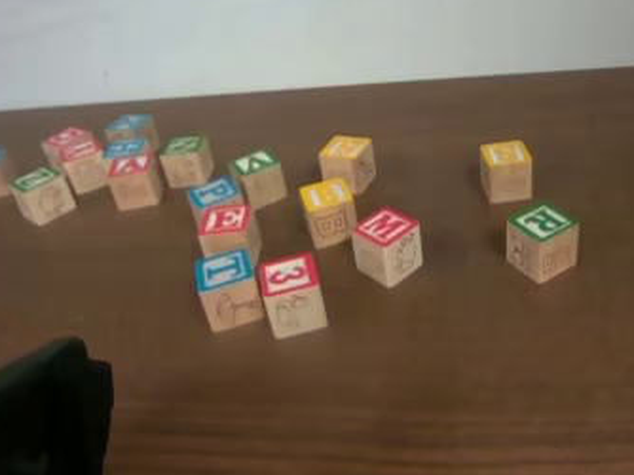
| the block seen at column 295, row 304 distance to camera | 33 centimeters. |
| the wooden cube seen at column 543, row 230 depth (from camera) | 35 centimeters. |
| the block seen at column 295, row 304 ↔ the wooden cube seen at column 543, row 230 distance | 14 centimeters. |
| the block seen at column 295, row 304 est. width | 3 centimeters. |
